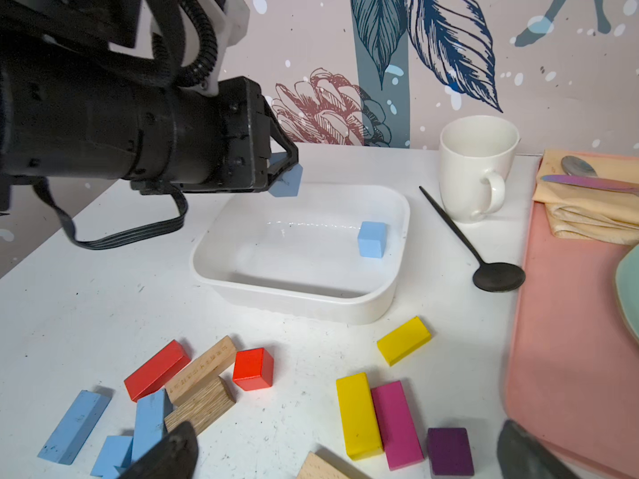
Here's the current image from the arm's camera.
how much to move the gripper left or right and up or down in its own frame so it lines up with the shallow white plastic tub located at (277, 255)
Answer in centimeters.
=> 10.0 centimeters left / 8.7 centimeters down.
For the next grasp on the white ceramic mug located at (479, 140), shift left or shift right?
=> Right.
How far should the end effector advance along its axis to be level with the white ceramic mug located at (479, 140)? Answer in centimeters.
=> 33.0 centimeters.
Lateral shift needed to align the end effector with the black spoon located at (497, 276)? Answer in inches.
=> 6.2 inches right.
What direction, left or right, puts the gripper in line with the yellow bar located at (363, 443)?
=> Right.
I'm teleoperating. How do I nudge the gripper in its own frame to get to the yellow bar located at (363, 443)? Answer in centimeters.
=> 1.1 centimeters right / 13.6 centimeters down / 9.1 centimeters forward.
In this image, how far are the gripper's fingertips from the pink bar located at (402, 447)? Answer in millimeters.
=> 176 millimeters.
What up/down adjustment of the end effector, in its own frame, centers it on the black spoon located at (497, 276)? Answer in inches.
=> 2.6 inches down.
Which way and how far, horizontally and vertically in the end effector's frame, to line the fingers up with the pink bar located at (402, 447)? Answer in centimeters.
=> 4.2 centimeters right / 14.3 centimeters down.
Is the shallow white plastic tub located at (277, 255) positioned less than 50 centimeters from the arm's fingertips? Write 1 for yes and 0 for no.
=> 1
